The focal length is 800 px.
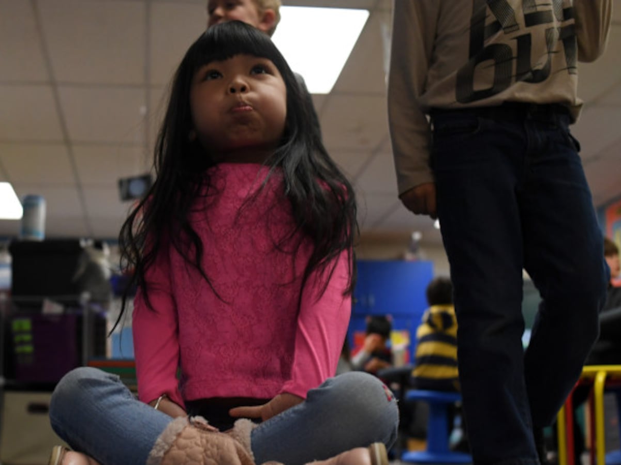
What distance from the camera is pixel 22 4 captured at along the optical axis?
12.2 feet

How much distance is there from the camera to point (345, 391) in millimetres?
870

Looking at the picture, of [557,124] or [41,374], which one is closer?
[557,124]

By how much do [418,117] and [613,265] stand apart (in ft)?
8.84

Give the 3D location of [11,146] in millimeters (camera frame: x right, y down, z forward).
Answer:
(-2133, -614, 5620)

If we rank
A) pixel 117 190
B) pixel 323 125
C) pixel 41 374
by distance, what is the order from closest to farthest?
1. pixel 41 374
2. pixel 323 125
3. pixel 117 190

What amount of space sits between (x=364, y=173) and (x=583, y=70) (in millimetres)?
2179

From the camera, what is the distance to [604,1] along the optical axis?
4.62 ft

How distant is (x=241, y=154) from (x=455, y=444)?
3.27m

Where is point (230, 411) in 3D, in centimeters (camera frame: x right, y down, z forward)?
(-10, 23, 101)

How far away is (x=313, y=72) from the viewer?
4.59m

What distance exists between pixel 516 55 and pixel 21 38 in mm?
3323

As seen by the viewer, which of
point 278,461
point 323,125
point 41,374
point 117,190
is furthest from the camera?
point 117,190

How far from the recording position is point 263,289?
1122mm

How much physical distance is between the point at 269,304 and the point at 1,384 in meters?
3.06

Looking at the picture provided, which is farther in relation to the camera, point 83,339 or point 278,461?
point 83,339

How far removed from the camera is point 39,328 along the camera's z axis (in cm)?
372

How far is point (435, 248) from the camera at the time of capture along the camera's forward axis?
8.96 metres

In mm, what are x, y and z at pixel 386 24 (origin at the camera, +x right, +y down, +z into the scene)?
(373, -1028, 3979)

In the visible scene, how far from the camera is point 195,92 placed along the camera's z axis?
47.6 inches

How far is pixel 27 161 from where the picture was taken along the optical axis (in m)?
5.94

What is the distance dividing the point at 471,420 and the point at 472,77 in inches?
22.0

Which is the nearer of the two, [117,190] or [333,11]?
[333,11]
